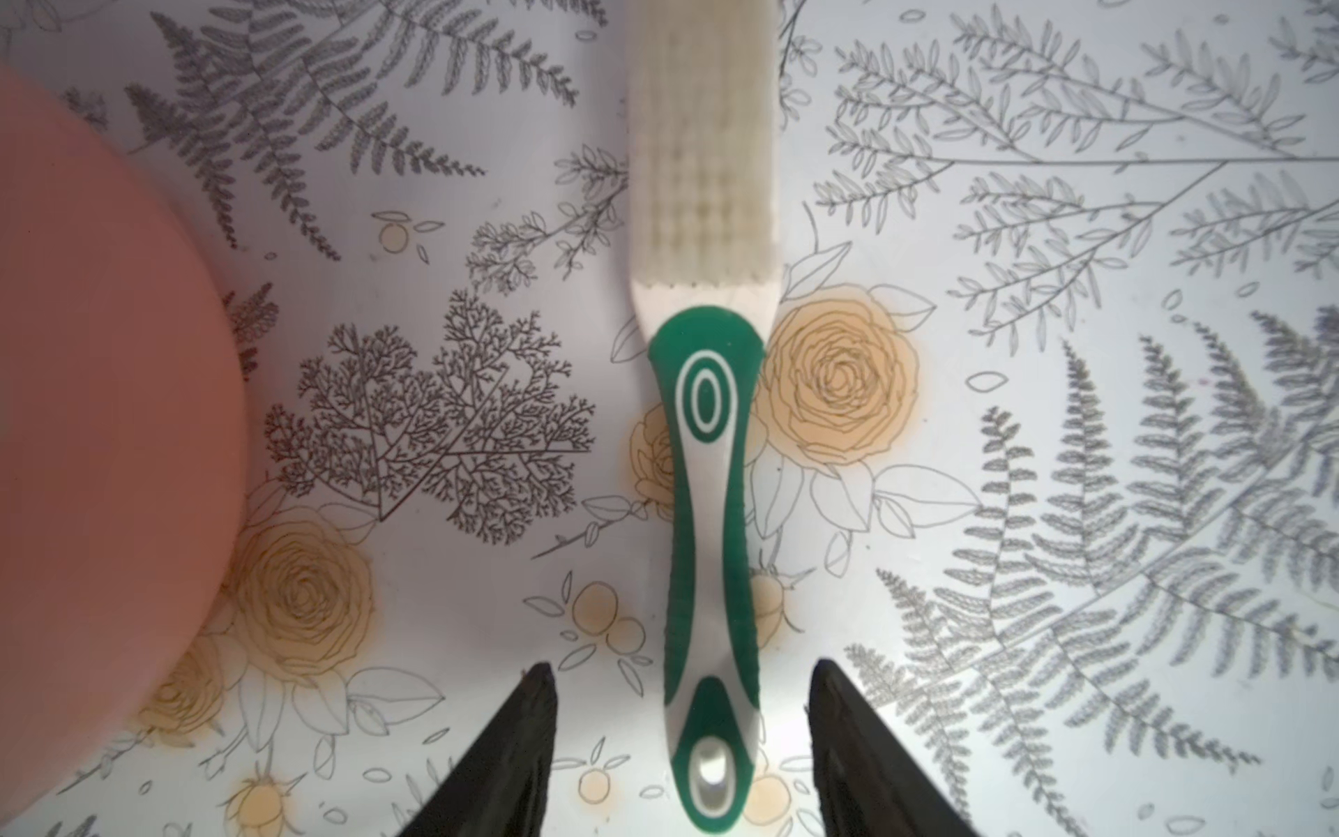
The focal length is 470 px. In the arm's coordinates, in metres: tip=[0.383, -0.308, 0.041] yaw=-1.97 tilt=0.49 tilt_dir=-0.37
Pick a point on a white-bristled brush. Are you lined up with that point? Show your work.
White-bristled brush: at (706, 448)
Going straight down, the gripper lands at: (678, 655)
Gap right in the picture ≈ 0.007 m
Gap up in the picture ≈ 0.043 m
Picture right, in the arm's axes = (cos(yaw), sin(yaw)) = (cos(-1.97), sin(-1.97)) = (-0.389, -0.921)
Picture up, in the arm's axes = (-sin(yaw), cos(yaw)) = (0.921, -0.389)
Move = gap right * picture right + gap up * picture up = 0.007 * (-0.389, -0.921) + 0.043 * (0.921, -0.389) = (0.037, -0.023) m
New position = tip + move = (0.383, -0.308) + (0.037, -0.023) = (0.420, -0.331) m
Length of the move = sqrt(0.037^2 + (-0.023)^2) = 0.044 m
Lined up (within 0.02 m)? 0.044 >= 0.02, so no
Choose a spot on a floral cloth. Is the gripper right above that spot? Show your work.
Floral cloth: at (1086, 508)
Going straight down, the gripper lands at: (678, 655)
Gap right in the picture ≈ 0.097 m
Gap up in the picture ≈ 0.029 m
Picture right, in the arm's axes = (cos(yaw), sin(yaw)) = (cos(-1.97), sin(-1.97)) = (-0.389, -0.921)
Picture up, in the arm's axes = (-sin(yaw), cos(yaw)) = (0.921, -0.389)
Move = gap right * picture right + gap up * picture up = 0.097 * (-0.389, -0.921) + 0.029 * (0.921, -0.389) = (-0.011, -0.101) m
New position = tip + move = (0.383, -0.308) + (-0.011, -0.101) = (0.372, -0.409) m
Length of the move = sqrt((-0.011)^2 + (-0.101)^2) = 0.102 m
Lined up (within 0.02 m)? 0.102 >= 0.02, so no
